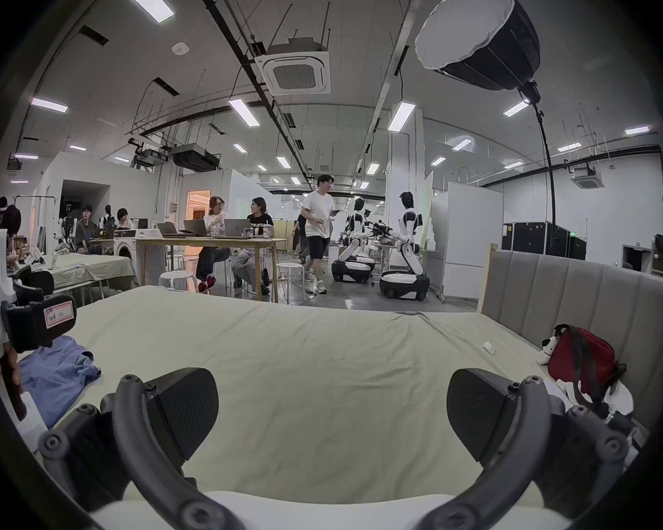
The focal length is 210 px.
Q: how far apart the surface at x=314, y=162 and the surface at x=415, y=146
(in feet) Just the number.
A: 15.0
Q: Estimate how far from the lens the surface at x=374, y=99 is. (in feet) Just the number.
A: 14.4
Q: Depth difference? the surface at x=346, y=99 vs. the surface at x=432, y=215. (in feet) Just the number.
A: 4.1
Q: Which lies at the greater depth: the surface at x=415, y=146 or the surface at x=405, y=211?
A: surface at x=415, y=146
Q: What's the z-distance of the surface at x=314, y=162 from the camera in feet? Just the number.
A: 27.0
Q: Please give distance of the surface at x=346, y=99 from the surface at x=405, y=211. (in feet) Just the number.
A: 14.6
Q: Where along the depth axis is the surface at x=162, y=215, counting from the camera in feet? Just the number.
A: 18.1
